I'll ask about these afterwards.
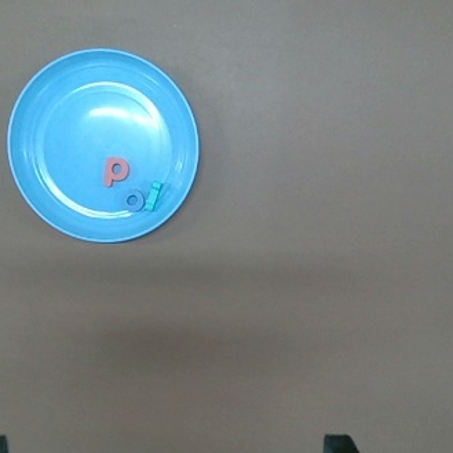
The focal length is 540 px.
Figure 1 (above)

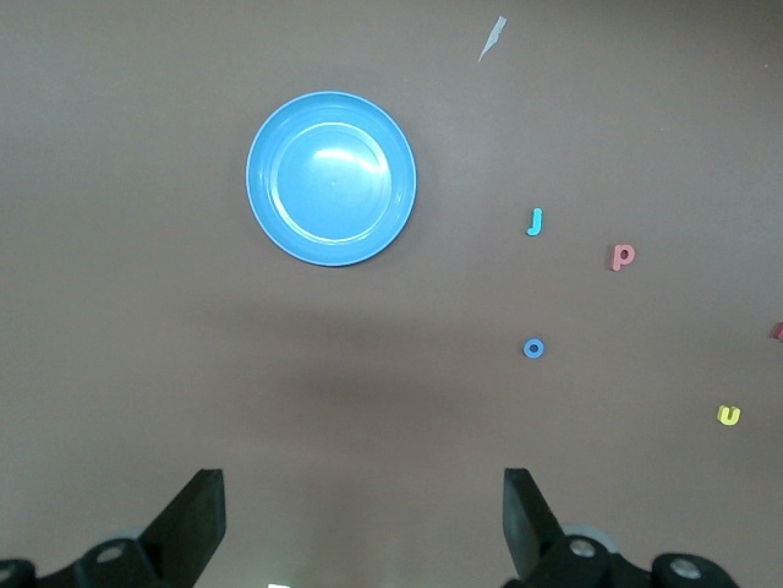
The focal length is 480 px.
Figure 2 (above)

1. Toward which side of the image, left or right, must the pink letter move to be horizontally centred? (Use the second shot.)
left
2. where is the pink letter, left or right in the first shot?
left
